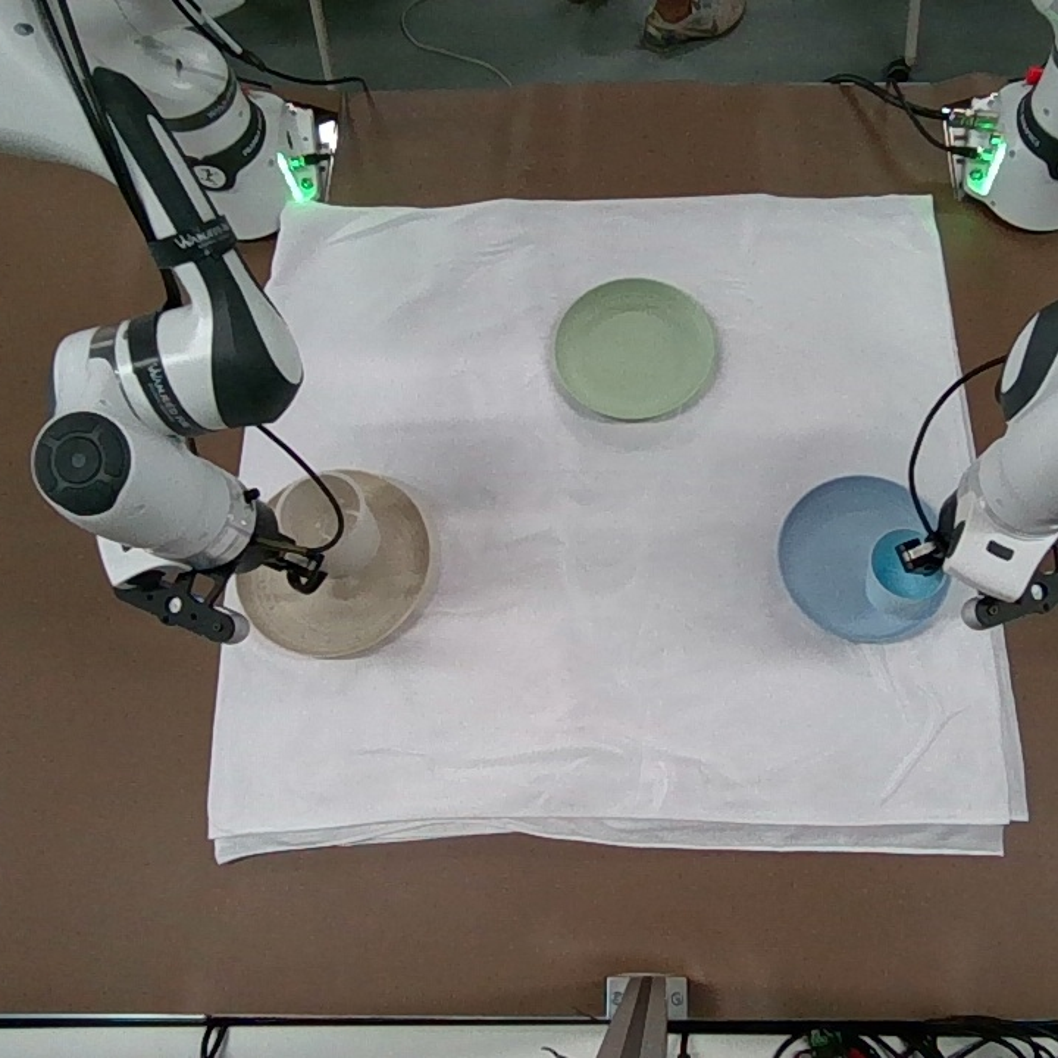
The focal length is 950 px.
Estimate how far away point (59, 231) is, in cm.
131.1
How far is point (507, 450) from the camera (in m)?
1.164
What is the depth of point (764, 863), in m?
1.006
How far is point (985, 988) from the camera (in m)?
0.959
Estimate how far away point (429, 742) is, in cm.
104.8
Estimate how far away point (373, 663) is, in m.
1.080
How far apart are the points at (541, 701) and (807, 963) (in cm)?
38.8
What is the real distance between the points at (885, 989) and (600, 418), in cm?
70.9
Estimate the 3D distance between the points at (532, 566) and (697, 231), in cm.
51.6
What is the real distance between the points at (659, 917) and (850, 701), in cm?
31.1
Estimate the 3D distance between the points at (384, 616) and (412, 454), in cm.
20.8
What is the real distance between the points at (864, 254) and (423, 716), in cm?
81.7
